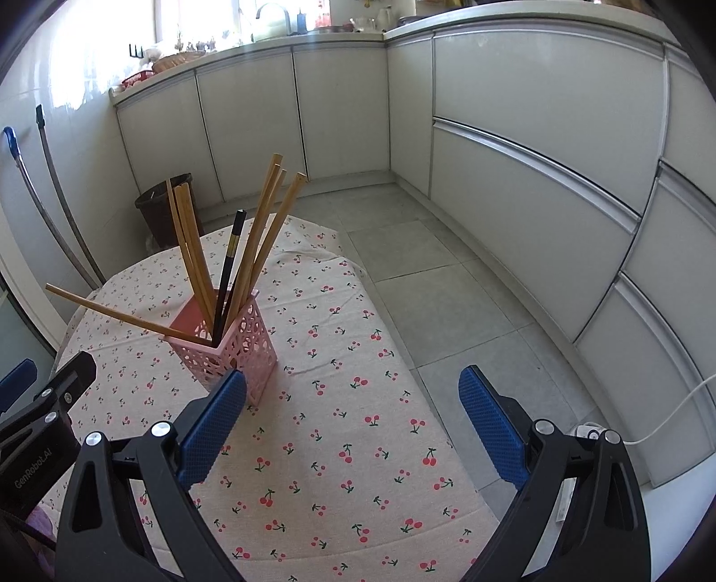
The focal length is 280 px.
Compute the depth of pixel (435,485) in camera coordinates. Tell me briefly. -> About 19.2 centimetres from the camera.
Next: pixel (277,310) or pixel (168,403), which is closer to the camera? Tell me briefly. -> pixel (168,403)
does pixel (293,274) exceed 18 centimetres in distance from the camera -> Yes
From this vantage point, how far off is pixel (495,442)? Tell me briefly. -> Depth: 7.0 centimetres.
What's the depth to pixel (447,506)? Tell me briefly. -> 17.6 centimetres, roughly.
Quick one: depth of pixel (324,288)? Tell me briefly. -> Roughly 38.8 centimetres from the viewpoint.
